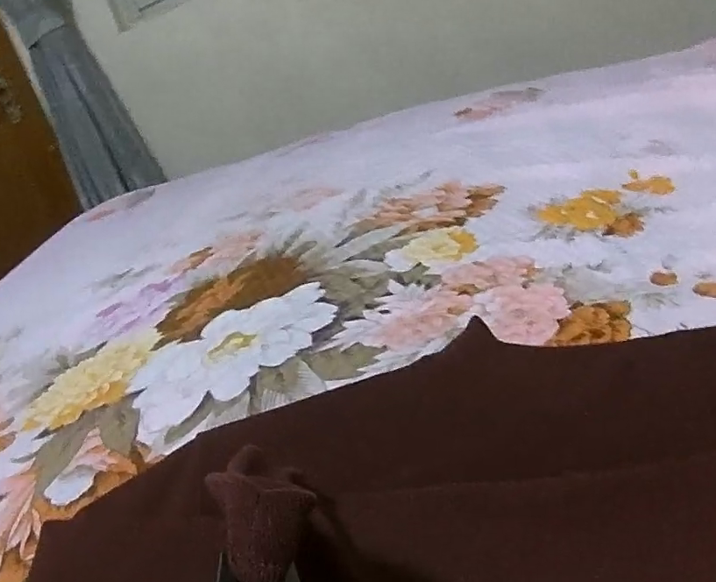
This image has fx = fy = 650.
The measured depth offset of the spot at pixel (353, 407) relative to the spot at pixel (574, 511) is 0.084 metres.
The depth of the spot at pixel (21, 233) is 1.947 metres.
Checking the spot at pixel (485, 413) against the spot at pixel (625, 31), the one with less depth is the spot at pixel (485, 413).
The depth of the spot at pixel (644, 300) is 0.286 metres.
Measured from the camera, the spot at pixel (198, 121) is 1.727 metres away.
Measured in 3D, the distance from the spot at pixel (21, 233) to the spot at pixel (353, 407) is 2.023 metres.
